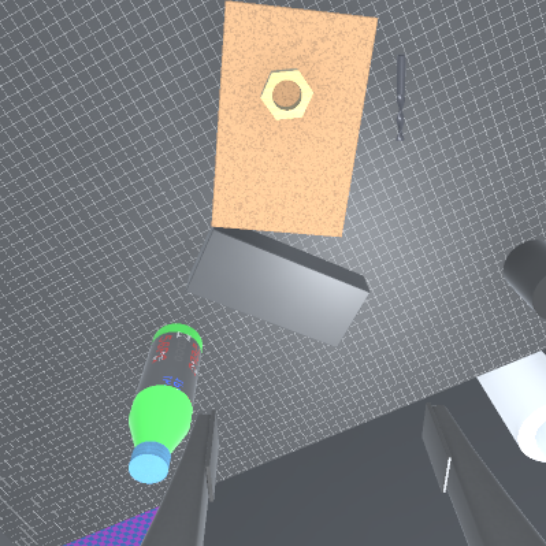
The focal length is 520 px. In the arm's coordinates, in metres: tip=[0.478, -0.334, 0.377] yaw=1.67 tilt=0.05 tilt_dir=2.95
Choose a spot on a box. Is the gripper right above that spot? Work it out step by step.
Box: pixel (290, 152)
Spot straight below the gripper: (274, 138)
Error right in the picture ≈ 0.011 m
Error up in the picture ≈ -0.011 m
Picture right, in the arm's axes = (cos(yaw), sin(yaw)) = (cos(1.67), sin(1.67)) = (-0.099, 0.995)
Picture up, in the arm's axes = (-sin(yaw), cos(yaw)) = (-0.995, -0.099)
Move = error right · picture right + error up · picture up = 0.011 · (-0.099, 0.995) + (-0.011) · (-0.995, -0.099) = (0.010, 0.012) m
Target = tip + move = (0.478, -0.334) + (0.010, 0.012) = (0.488, -0.322) m
Length of the move = √(0.010² + 0.012²) = 0.016 m
Lined up (within 0.02 m)? 0.016 < 0.02, so yes
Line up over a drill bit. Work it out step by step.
Drill bit: pixel (400, 95)
Spot straight below the gripper: (274, 138)
Error right in the picture ≈ 0.111 m
Error up in the picture ≈ 0.019 m
Picture right, in the arm's axes = (cos(yaw), sin(yaw)) = (cos(1.67), sin(1.67)) = (-0.099, 0.995)
Picture up, in the arm's axes = (-sin(yaw), cos(yaw)) = (-0.995, -0.099)
Move = error right · picture right + error up · picture up = 0.111 · (-0.099, 0.995) + 0.019 · (-0.995, -0.099) = (-0.030, 0.109) m
Target = tip + move = (0.478, -0.334) + (-0.030, 0.109) = (0.448, -0.225) m
Length of the move = √((-0.030)² + 0.109²) = 0.113 m
Lined up already (within 0.02 m)? 0.113 ≥ 0.02, so no
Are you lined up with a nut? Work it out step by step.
Nut: pixel (297, 106)
Spot straight below the gripper: (274, 138)
Error right in the picture ≈ 0.016 m
Error up in the picture ≈ 0.027 m
Picture right, in the arm's axes = (cos(yaw), sin(yaw)) = (cos(1.67), sin(1.67)) = (-0.099, 0.995)
Picture up, in the arm's axes = (-sin(yaw), cos(yaw)) = (-0.995, -0.099)
Move = error right · picture right + error up · picture up = 0.016 · (-0.099, 0.995) + 0.027 · (-0.995, -0.099) = (-0.028, 0.013) m
Target = tip + move = (0.478, -0.334) + (-0.028, 0.013) = (0.450, -0.321) m
Length of the move = √((-0.028)² + 0.013²) = 0.031 m
Lined up (within 0.02 m)? 0.031 ≥ 0.02, so no
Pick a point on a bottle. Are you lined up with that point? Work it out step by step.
Bottle: pixel (163, 401)
Spot straight below the gripper: (274, 138)
Error right in the picture ≈ -0.099 m
Error up in the picture ≈ -0.207 m
Picture right, in the arm's axes = (cos(yaw), sin(yaw)) = (cos(1.67), sin(1.67)) = (-0.099, 0.995)
Picture up, in the arm's axes = (-sin(yaw), cos(yaw)) = (-0.995, -0.099)
Move = error right · picture right + error up · picture up = -0.099 · (-0.099, 0.995) + (-0.207) · (-0.995, -0.099) = (0.216, -0.078) m
Target = tip + move = (0.478, -0.334) + (0.216, -0.078) = (0.694, -0.412) m
Length of the move = √(0.216² + (-0.078)²) = 0.230 m
Lined up (within 0.02 m)? 0.230 ≥ 0.02, so no
